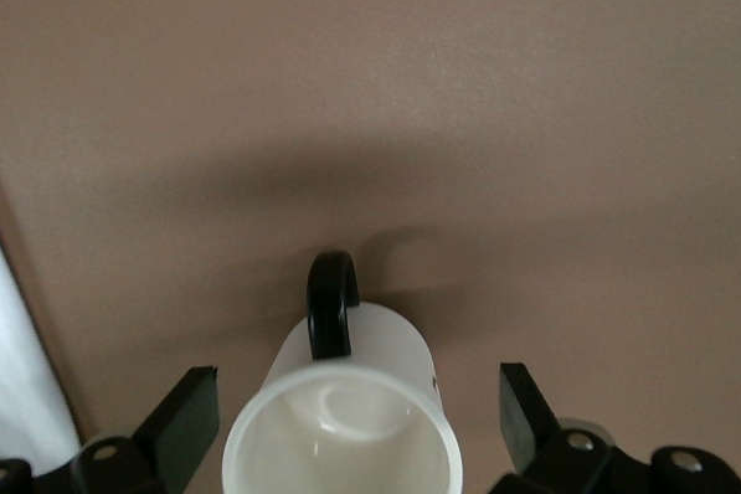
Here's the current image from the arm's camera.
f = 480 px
In end-effector terms, how much left/right and up/down until the tool tip points at the mug located at (344, 418)?

left 0.6 inches, down 3.1 inches

In gripper-forward terms, how far away is the mug located at (344, 418) from the tips?

approximately 4.0 inches

